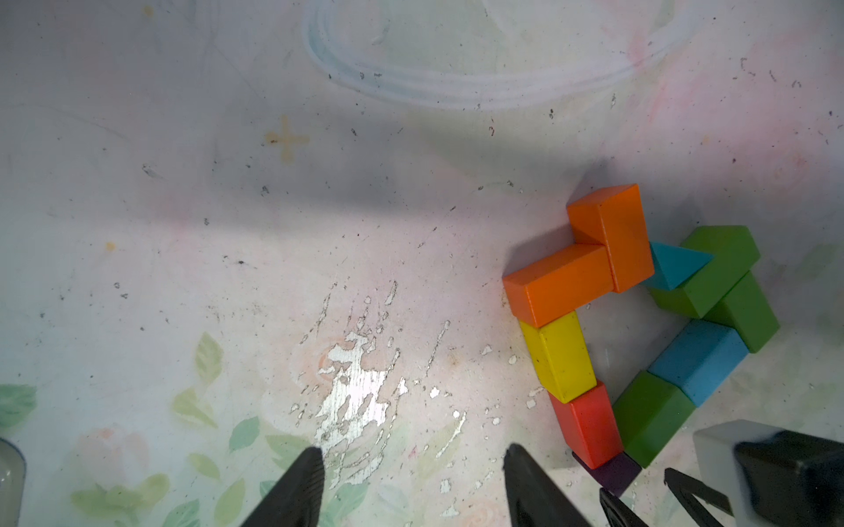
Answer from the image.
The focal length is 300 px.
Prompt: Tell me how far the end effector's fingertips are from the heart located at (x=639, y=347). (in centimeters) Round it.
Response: Estimated at 24 centimeters.

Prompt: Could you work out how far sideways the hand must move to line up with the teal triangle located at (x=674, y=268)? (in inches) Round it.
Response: Just about 7 inches to the right.

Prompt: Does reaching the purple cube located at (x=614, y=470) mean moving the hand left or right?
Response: I'm going with right.

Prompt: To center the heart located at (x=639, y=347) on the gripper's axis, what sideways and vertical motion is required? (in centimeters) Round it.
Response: The in-plane displacement from the gripper axis to the heart located at (x=639, y=347) amounts to 19 centimeters to the right and 7 centimeters down.

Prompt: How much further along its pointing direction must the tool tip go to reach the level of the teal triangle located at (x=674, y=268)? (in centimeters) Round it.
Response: Close to 12 centimeters.

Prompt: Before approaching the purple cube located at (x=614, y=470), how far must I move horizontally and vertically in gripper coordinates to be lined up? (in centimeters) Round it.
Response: Move the gripper 15 centimeters to the right and 13 centimeters down.

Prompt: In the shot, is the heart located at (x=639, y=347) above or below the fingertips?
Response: In the shot, the heart located at (x=639, y=347) is above the fingertips.

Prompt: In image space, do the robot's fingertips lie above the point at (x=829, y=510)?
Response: Yes.

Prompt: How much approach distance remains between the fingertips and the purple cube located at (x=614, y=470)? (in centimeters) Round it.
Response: 7 centimeters along the approach axis.

